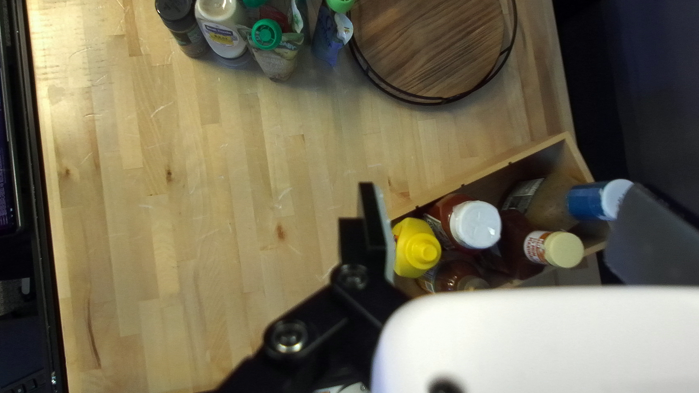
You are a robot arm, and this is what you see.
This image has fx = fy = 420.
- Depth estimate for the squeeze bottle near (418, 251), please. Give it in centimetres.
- It's about 45.1cm away.
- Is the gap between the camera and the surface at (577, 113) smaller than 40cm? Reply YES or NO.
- NO
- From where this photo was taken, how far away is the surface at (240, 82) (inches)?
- Looks like 23.4in.
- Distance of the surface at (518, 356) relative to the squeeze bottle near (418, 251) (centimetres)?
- ~37.7cm
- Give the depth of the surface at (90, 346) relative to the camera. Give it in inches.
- The surface at (90, 346) sits about 21.6in away.
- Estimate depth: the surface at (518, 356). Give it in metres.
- It's 0.077m away.
